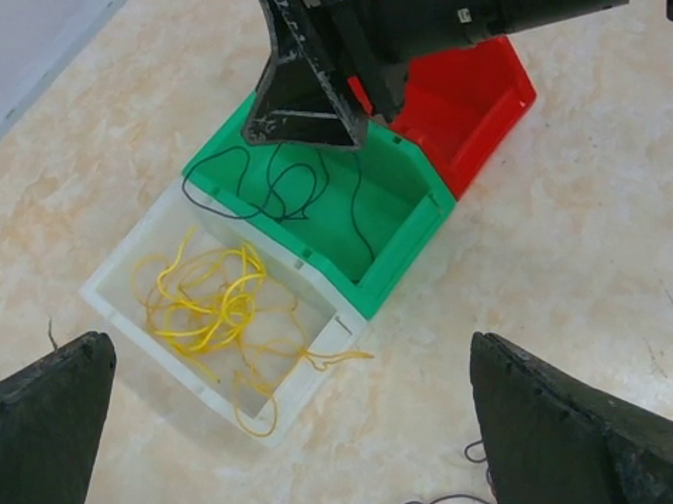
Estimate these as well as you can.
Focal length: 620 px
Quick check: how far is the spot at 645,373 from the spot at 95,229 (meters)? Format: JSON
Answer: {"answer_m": 0.473}
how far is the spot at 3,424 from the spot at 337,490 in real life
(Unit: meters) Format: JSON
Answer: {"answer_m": 0.402}
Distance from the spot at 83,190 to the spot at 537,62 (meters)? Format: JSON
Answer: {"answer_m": 0.439}
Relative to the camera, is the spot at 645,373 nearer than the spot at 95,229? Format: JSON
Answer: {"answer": true}
